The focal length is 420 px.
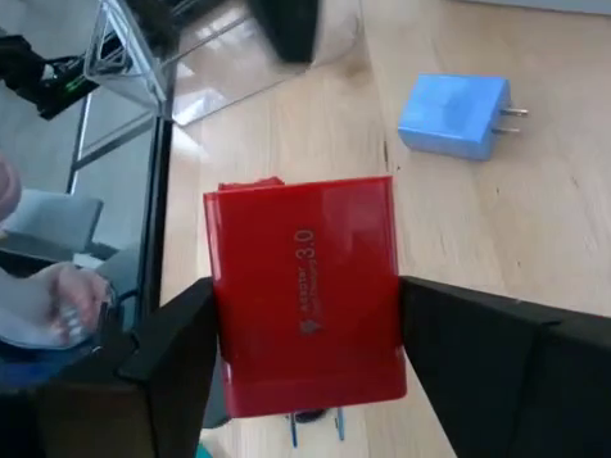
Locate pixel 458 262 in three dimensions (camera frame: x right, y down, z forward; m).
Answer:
(0.092, 0.020, 0.261)

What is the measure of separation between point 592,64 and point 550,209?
0.312ft

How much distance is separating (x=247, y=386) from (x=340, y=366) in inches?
0.90

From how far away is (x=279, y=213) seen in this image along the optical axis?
0.315ft

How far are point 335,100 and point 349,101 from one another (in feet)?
0.05

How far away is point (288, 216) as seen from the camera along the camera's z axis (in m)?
0.10

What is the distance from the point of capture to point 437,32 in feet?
1.07

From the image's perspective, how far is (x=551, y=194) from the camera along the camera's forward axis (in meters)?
0.25

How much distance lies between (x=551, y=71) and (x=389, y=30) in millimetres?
133

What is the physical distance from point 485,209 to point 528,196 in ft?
0.08

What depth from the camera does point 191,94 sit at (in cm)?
46.5

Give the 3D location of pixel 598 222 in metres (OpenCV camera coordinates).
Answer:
(0.154, -0.003, 0.232)

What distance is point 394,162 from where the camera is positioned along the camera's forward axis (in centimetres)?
30.7

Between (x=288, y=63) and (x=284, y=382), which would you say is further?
(x=288, y=63)

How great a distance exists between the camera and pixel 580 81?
262mm

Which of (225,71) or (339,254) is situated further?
(225,71)

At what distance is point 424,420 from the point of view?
0.787 ft

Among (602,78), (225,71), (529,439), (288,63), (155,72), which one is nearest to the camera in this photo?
(529,439)

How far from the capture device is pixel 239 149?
39.6 cm

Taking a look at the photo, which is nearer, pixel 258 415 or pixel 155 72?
pixel 258 415

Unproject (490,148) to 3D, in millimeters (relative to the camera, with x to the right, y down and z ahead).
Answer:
(115, -50, 269)

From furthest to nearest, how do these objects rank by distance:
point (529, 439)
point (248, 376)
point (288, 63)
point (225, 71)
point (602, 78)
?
point (225, 71) → point (602, 78) → point (288, 63) → point (248, 376) → point (529, 439)
